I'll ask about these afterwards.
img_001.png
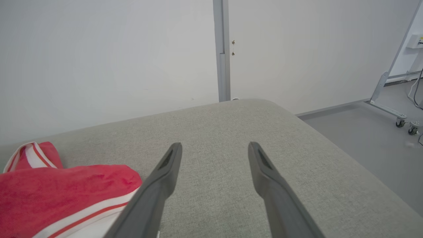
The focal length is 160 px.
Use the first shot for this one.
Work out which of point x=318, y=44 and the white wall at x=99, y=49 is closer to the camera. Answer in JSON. {"estimate": "white wall at x=99, y=49"}
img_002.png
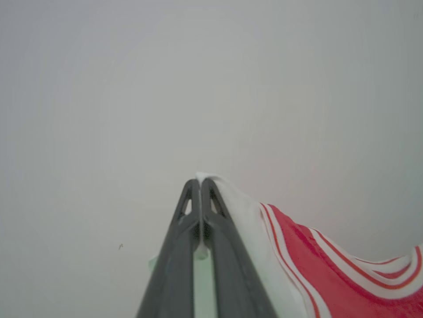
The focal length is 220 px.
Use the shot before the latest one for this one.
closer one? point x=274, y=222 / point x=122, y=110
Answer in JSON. {"estimate": "point x=274, y=222"}
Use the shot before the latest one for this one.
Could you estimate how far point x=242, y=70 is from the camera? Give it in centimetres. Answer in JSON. {"estimate_cm": 63.9}
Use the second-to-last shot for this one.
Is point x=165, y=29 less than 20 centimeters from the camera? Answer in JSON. {"estimate": false}
